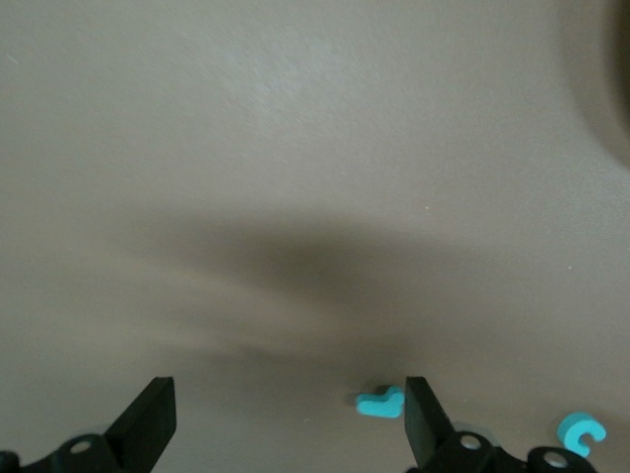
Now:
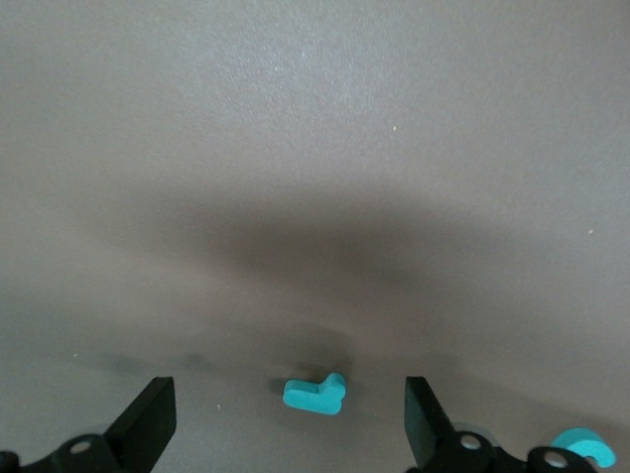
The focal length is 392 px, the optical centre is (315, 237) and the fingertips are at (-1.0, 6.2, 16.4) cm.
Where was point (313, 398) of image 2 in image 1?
[379, 406]
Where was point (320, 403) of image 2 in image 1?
[384, 409]
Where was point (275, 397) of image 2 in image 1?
[349, 408]
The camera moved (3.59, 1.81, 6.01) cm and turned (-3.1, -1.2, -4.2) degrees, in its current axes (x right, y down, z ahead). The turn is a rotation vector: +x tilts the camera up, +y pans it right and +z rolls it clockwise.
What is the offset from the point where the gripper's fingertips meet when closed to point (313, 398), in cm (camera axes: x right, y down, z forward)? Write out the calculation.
Same point in image 1: (379, 406)
Lens distortion: small
With the camera's turn undone = (379, 406) rotated by (3.1, 1.2, 4.2) degrees = (374, 386)
Parallax in x = 374 - 313 = 61 px
Pixels from centre = 374 - 315 = 59 px
Depth = (focal length * move right - pixels from centre * move ahead) / parallax = (392 * 3.59 - 59 * 6.01) / 61 = (1407.28 - 354.59) / 61 = 1052.69 / 61 = 17.3 cm
Right of the camera = (x - centre x) * depth / focal length = (313 - 315) * 17.3 / 392 = -0.1 cm
Down from the camera = (y - centre y) * depth / focal length = (398 - 237) * 17.3 / 392 = 7.1 cm
Offset = (right, down, depth) - fingertips = (-0.1, 7.1, 17.3) - (-1.0, 6.2, 16.4) = (0.9, 0.9, 0.9) cm
Between the fingers? maybe
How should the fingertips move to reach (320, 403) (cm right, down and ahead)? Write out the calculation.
Same point in image 1: (384, 409)
Lens distortion: small
With the camera's turn undone = (384, 409) rotated by (3.1, 1.2, 4.2) degrees = (379, 390)
Parallax in x = 379 - 320 = 59 px
Pixels from centre = 379 - 315 = 64 px
Depth = (focal length * move right - pixels from centre * move ahead) / parallax = (392 * 3.59 - 64 * 6.01) / 59 = (1407.28 - 384.64) / 59 = 1022.64 / 59 = 17.3 cm
Right of the camera = (x - centre x) * depth / focal length = (320 - 315) * 17.3 / 392 = 0.2 cm
Down from the camera = (y - centre y) * depth / focal length = (403 - 237) * 17.3 / 392 = 7.3 cm
Offset = (right, down, depth) - fingertips = (0.2, 7.3, 17.3) - (-1.0, 6.2, 16.4) = (1.2, 1.1, 0.9) cm
Between the fingers? maybe
